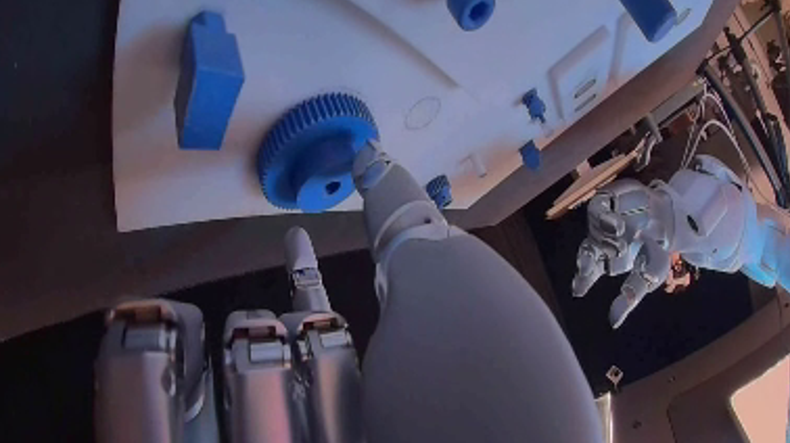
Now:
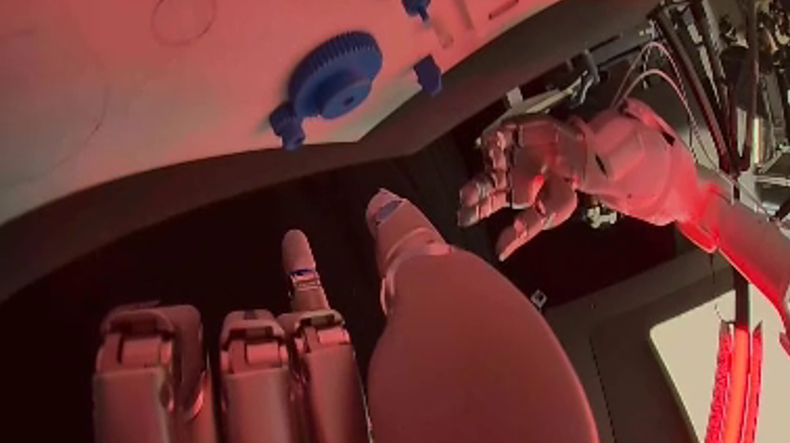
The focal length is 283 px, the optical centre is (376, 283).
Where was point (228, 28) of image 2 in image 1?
[436, 121]
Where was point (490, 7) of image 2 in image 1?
[576, 104]
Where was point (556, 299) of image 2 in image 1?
[634, 375]
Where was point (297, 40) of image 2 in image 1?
[463, 133]
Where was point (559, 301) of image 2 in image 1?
[636, 377]
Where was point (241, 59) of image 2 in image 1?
[432, 142]
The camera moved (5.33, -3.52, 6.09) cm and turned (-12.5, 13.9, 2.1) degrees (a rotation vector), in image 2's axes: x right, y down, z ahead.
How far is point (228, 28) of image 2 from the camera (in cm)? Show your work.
Same point in image 1: (436, 121)
Lens distortion: too large to triangulate
Depth by eye ≈ 8.4 cm
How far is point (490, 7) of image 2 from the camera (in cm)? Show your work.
Same point in image 1: (576, 104)
Lens distortion: too large to triangulate
Depth by eye ≈ 15.1 cm
